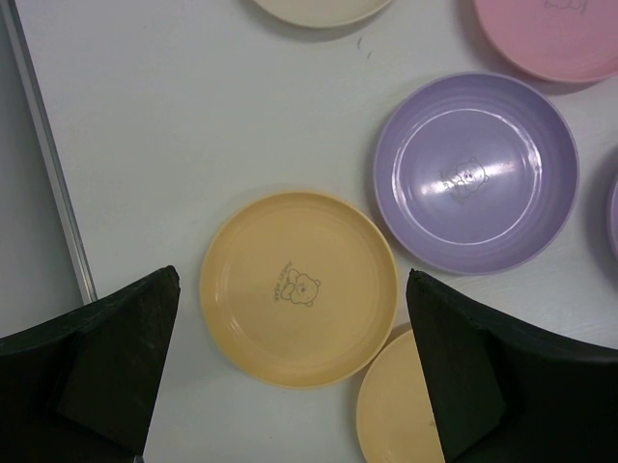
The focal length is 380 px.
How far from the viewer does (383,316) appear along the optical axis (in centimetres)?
38.0

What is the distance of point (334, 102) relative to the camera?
0.396m

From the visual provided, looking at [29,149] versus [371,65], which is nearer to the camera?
[371,65]

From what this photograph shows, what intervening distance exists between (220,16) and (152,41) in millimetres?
79

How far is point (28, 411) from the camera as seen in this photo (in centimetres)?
6.8

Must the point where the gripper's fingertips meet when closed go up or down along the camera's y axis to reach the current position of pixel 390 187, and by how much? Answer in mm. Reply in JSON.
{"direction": "up", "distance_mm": 65}

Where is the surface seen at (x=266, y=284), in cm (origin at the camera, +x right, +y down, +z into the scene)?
(-4.8, 5.4, 39.6)

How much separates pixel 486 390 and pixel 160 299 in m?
0.101

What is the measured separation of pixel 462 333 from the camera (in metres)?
0.096

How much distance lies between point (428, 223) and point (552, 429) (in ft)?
1.109

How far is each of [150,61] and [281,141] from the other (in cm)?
16.8

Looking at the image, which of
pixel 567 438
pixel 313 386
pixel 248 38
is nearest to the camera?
pixel 567 438

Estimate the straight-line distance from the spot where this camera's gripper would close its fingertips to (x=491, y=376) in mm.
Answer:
83

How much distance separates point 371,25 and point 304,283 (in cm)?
27.9

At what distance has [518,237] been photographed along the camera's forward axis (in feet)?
1.262

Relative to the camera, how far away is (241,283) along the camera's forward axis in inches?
15.60

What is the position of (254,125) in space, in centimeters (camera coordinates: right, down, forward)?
(-6.1, -11.2, 40.0)

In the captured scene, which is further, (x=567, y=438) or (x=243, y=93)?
(x=243, y=93)

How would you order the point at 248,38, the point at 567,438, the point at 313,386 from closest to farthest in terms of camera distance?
the point at 567,438 → the point at 313,386 → the point at 248,38

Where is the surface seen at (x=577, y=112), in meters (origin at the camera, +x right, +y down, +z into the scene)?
(0.272, -0.123, 0.383)

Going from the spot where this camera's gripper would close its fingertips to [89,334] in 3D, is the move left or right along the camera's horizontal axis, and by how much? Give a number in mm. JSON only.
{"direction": "left", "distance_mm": 44}

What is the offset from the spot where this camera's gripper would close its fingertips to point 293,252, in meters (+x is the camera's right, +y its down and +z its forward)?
(-0.014, 0.002, 0.245)

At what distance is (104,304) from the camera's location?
0.103 m

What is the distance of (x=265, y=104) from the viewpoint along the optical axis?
0.399 m

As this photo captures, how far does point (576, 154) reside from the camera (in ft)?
1.190

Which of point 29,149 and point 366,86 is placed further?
point 29,149

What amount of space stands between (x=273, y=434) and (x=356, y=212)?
25.1cm
